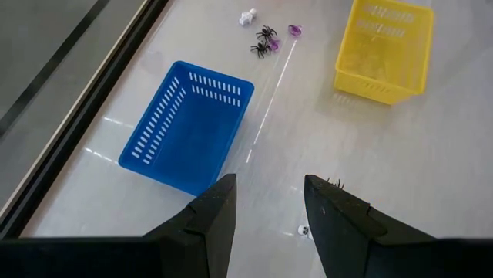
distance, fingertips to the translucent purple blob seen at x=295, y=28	0.38 m
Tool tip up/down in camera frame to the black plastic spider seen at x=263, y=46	up
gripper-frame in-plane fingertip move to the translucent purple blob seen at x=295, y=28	right 0.07 m, up 0.09 m
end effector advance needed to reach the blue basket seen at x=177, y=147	0.22 m
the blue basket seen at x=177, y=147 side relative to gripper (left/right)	left
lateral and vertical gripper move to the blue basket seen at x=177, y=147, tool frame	left 0.11 m, down 0.07 m
